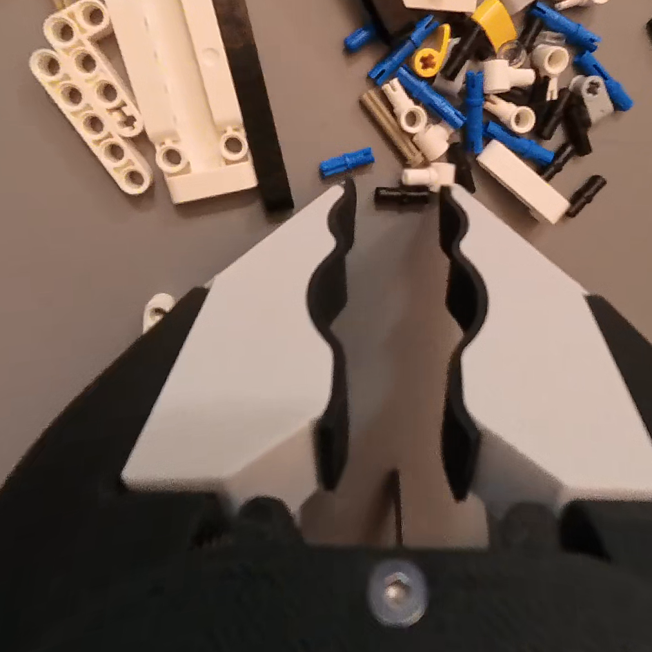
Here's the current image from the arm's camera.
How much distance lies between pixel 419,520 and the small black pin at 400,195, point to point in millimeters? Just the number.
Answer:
125
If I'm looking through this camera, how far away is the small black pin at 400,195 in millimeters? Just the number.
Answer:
149
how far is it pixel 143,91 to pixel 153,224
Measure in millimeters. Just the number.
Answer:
37
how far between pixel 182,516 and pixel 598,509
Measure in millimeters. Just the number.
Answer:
48
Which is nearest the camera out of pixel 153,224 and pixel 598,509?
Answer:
pixel 598,509
